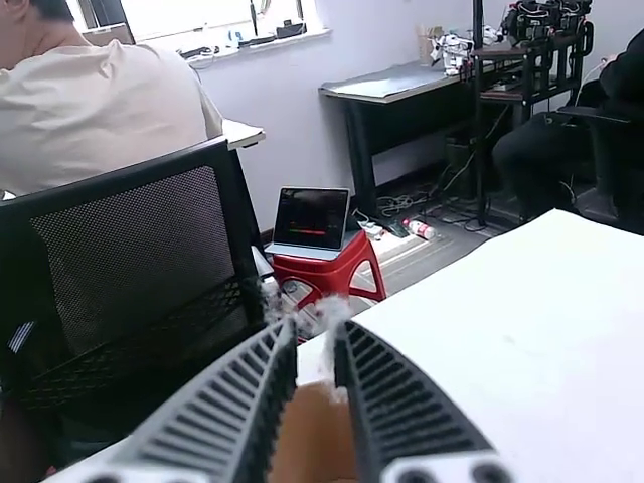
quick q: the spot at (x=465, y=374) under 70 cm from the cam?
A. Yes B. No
A. Yes
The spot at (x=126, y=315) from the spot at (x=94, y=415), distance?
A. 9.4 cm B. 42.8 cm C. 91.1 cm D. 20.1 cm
D. 20.1 cm
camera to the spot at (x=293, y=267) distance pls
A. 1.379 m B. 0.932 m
A. 1.379 m
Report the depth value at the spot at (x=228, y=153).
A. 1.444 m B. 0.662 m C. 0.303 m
B. 0.662 m
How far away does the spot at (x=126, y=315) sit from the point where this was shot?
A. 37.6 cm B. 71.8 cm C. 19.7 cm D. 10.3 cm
B. 71.8 cm
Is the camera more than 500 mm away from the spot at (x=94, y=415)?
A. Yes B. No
A. Yes
